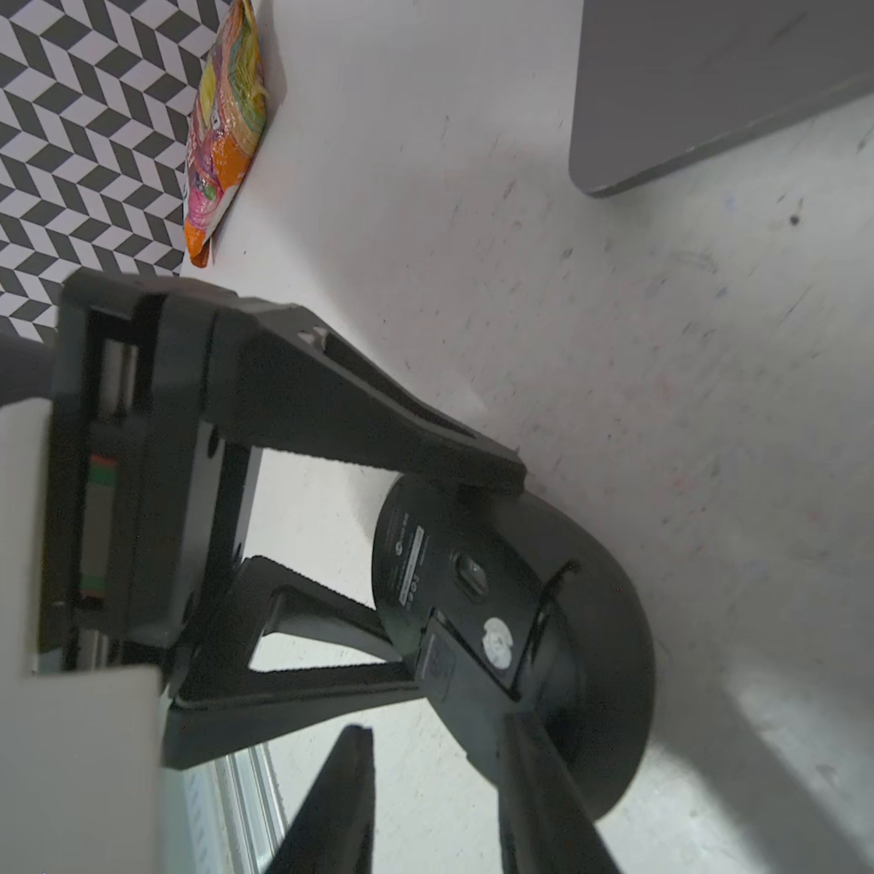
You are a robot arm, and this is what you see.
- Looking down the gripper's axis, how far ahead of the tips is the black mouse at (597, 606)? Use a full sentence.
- The forward distance from the fingertips along the approach axis to the black mouse at (597, 606) is 0.017 m.
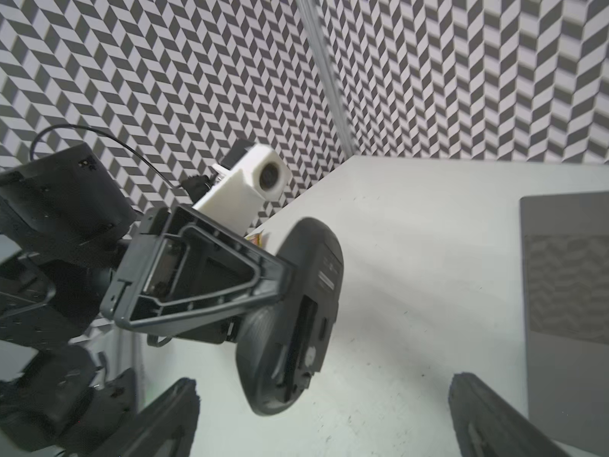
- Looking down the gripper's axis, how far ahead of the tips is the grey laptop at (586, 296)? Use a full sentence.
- The forward distance from the fingertips along the approach axis to the grey laptop at (586, 296) is 0.125 m.
